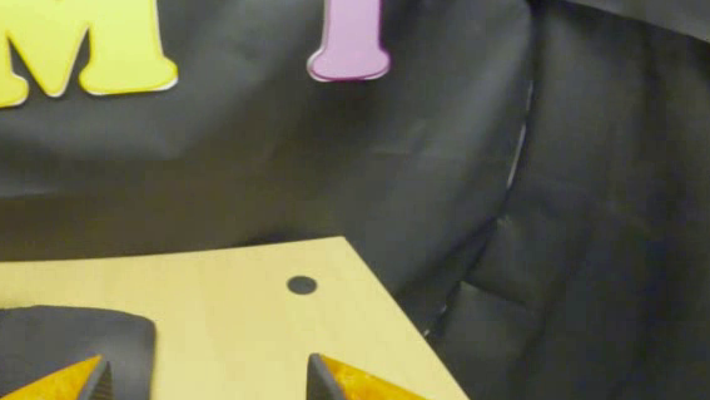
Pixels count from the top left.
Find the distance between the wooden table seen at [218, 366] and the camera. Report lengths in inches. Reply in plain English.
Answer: I'd estimate 19.2 inches.
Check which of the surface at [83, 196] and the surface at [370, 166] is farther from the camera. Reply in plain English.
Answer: It's the surface at [370, 166].
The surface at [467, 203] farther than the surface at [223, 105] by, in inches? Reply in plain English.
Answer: About 11.9 inches further away.
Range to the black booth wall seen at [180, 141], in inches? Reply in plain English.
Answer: Depth: 23.1 inches.
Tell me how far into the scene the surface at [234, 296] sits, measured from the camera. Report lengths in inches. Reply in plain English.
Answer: Roughly 25.1 inches.
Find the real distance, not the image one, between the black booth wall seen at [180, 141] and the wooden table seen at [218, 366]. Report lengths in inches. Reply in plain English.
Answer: They're about 15.7 inches apart.
